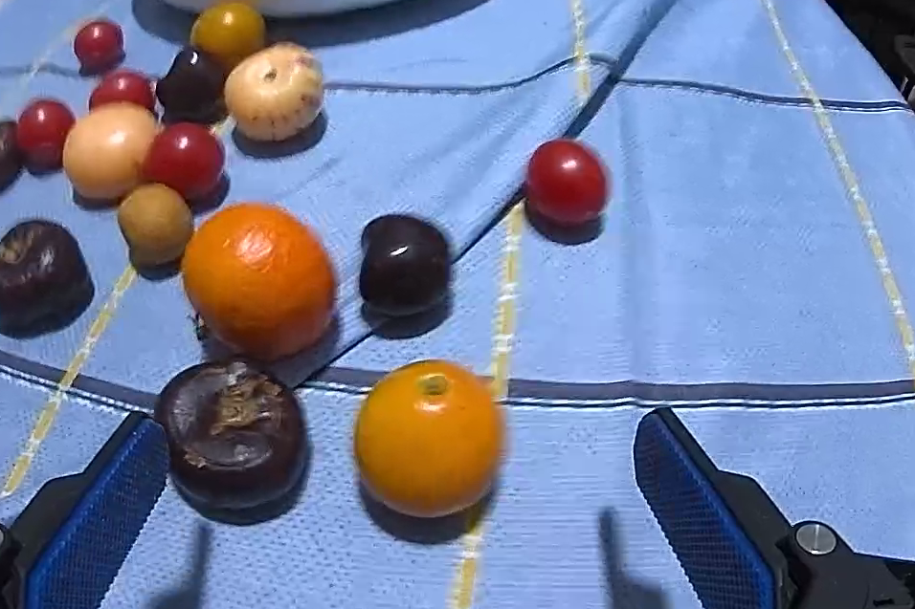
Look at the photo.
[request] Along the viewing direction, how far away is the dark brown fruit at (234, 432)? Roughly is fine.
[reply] 5 in.
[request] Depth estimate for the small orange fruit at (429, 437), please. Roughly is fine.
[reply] 5 in.
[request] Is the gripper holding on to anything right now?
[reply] No, its jaws are open and it isn't holding anything.
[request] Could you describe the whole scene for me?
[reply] A number of round, fruit-like objects in red, orange, pale peach and dark brown are scattered over a blue cloth with yellow and dark lines, mostly towards the left. The edge of a white dish shows at the top. Two black and blue gripper fingers reach in from the bottom corners.
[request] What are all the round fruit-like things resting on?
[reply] A blue cloth with lines
